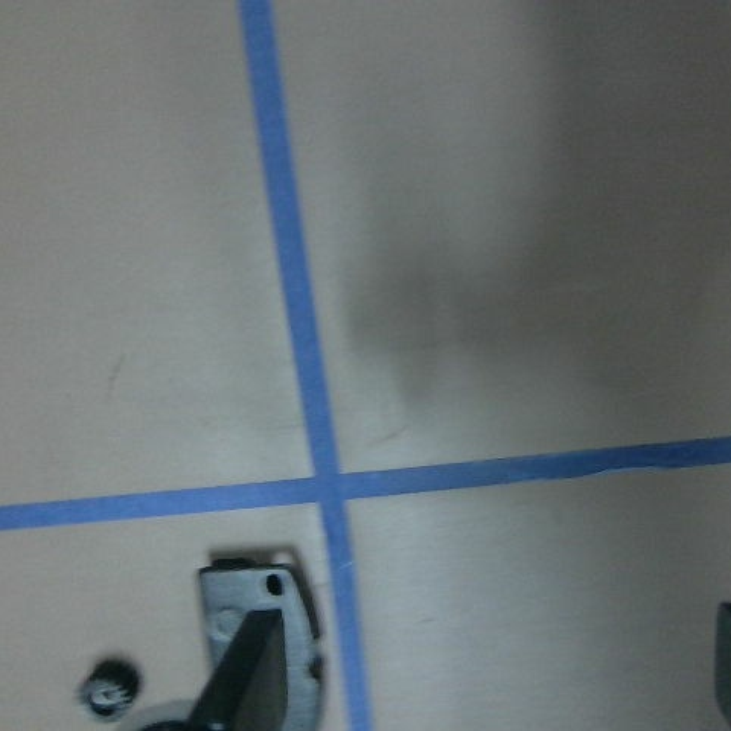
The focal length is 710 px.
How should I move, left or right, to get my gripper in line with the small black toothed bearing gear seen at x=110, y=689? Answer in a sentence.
With the gripper as reference, the small black toothed bearing gear seen at x=110, y=689 sits to the left.
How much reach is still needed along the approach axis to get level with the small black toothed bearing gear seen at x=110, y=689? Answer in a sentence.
Counting only the direction the gripper points, the small black toothed bearing gear seen at x=110, y=689 is ahead of the jaw tips by 106 mm.
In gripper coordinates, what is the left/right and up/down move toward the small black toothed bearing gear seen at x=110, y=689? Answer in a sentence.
Aligning the claw with the small black toothed bearing gear seen at x=110, y=689 in the end effector's frame takes 143 mm left and 81 mm down.
